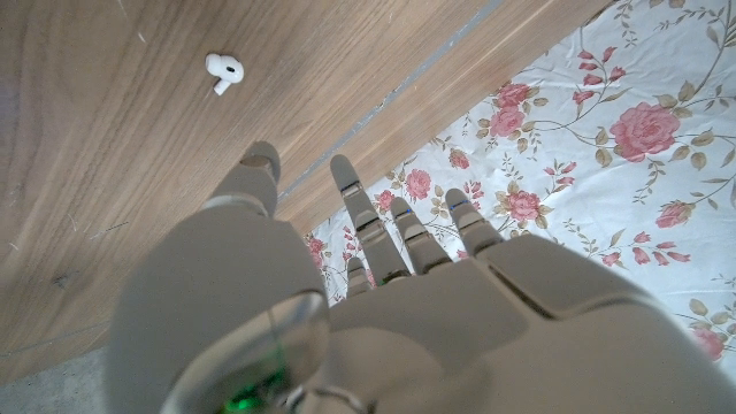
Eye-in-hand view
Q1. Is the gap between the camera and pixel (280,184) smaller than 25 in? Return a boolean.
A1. true

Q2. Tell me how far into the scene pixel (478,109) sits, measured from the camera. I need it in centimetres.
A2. 53.1

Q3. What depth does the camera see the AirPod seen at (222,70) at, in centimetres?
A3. 17.5

